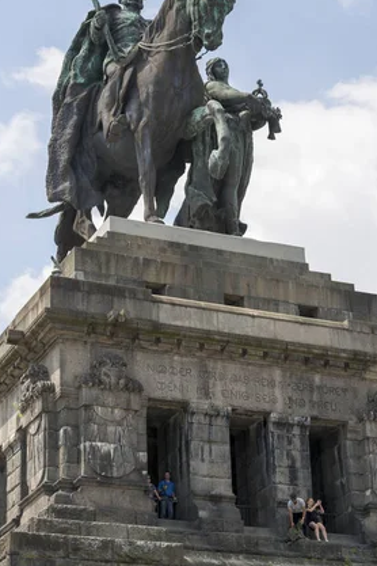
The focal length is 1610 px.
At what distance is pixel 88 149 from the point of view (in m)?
43.5

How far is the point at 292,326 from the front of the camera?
1546 inches

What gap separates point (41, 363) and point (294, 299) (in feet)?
23.1

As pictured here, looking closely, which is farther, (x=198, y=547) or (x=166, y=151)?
(x=166, y=151)

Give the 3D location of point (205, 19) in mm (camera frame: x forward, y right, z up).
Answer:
(40419, 426, 6609)

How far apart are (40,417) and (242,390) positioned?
497 centimetres

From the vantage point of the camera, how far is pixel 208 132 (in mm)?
42739

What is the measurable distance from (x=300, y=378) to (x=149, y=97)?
8.52m

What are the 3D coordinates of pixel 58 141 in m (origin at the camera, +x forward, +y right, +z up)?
(43.36, -3.49, 3.80)

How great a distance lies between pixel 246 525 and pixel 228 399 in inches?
117

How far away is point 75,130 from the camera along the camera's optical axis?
142 feet

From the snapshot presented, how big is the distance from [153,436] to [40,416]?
419cm

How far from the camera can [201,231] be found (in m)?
41.2

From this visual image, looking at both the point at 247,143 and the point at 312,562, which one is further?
the point at 247,143

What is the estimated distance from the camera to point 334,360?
129 ft

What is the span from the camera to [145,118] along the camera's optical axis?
1647 inches

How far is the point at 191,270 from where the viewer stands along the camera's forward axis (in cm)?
3981

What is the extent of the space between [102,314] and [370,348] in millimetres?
7215

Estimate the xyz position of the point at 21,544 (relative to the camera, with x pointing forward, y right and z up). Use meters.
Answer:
(32.57, -3.39, -5.29)

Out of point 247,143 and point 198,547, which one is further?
point 247,143

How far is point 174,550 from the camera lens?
112ft
